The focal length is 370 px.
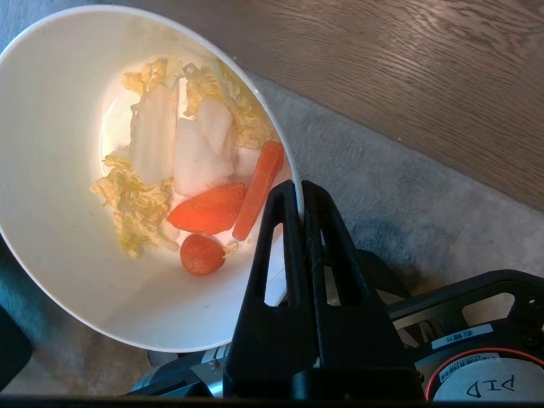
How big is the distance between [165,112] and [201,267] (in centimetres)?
6.8

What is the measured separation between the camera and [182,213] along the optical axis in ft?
0.511

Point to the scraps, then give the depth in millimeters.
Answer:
(171,147), 154 millimeters

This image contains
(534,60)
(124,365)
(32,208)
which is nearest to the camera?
(32,208)

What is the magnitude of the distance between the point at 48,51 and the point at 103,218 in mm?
70

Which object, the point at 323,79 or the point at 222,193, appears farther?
the point at 323,79

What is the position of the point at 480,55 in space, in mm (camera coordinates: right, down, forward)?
(362, -258, 633)

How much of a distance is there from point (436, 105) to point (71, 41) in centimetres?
67.3

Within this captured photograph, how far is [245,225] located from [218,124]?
42 mm

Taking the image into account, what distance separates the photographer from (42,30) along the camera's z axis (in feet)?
0.380

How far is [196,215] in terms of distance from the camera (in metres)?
0.154

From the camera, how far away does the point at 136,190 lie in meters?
0.159

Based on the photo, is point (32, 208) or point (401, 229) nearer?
point (32, 208)

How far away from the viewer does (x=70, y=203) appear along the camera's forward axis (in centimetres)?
15.5

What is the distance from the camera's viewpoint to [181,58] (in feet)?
0.477

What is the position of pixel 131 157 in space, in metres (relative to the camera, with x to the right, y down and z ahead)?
(-0.060, -0.020, 0.158)

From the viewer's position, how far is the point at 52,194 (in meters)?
0.150

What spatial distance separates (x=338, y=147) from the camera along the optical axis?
0.759 metres
